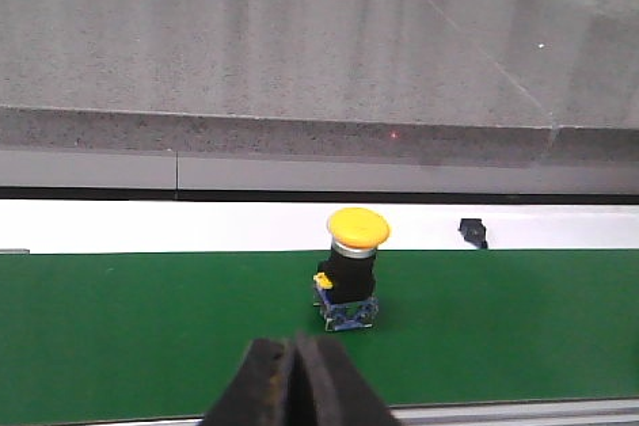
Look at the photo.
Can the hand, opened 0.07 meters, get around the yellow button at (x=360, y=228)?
Yes
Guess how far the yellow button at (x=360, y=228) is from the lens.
~39.6 centimeters
